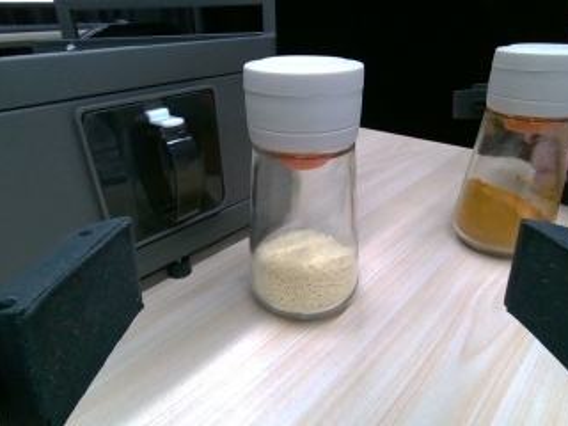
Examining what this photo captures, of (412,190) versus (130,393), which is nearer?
(130,393)

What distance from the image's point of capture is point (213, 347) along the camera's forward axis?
8.62 inches

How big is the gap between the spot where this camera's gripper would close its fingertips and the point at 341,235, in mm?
102

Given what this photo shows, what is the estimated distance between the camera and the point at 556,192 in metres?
0.261

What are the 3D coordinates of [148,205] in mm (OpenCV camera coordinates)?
(-86, -5, 247)

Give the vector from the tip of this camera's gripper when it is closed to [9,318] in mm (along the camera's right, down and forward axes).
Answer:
(-52, 8, -55)

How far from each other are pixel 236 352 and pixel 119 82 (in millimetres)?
161

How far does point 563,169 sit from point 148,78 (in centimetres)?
27.0

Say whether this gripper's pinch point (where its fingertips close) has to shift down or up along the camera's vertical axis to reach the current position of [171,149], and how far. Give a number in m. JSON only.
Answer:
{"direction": "up", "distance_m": 0.044}

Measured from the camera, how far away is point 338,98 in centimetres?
17.2

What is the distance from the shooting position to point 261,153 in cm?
19.1

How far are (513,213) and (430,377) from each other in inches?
5.37

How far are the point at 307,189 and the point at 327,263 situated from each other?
0.046 meters

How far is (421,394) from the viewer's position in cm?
18.7

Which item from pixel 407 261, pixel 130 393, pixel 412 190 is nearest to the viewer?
pixel 130 393

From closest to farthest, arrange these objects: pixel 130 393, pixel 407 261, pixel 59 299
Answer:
pixel 59 299
pixel 130 393
pixel 407 261

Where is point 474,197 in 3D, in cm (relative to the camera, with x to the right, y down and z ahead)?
(13.9, -1.1, 27.8)

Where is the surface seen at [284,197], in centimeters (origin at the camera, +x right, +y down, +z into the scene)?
(0.1, -0.8, 19.7)

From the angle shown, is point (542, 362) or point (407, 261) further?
point (407, 261)

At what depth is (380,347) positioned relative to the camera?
0.214 meters

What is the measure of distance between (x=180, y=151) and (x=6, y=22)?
7.010 ft

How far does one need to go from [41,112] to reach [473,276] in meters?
0.278

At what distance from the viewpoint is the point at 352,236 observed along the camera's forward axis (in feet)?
0.729

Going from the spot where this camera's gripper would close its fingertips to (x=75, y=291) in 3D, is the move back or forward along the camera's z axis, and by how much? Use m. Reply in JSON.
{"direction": "back", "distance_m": 0.042}

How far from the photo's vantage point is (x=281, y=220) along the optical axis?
0.204 m

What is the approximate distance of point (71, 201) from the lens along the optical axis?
21.2 centimetres

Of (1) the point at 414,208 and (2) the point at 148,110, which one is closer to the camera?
(2) the point at 148,110
